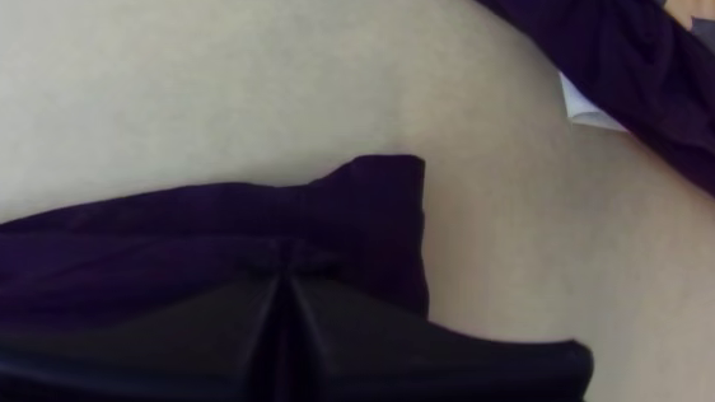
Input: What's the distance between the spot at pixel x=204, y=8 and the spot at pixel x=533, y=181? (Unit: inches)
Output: 6.6 in
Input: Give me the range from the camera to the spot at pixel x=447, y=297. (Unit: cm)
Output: 17.5 cm
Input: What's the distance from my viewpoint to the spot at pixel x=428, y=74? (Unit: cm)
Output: 18.1 cm
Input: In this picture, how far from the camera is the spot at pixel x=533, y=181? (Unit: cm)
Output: 18.1 cm
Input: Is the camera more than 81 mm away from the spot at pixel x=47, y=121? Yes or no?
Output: Yes
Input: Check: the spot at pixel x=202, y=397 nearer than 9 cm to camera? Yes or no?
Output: Yes
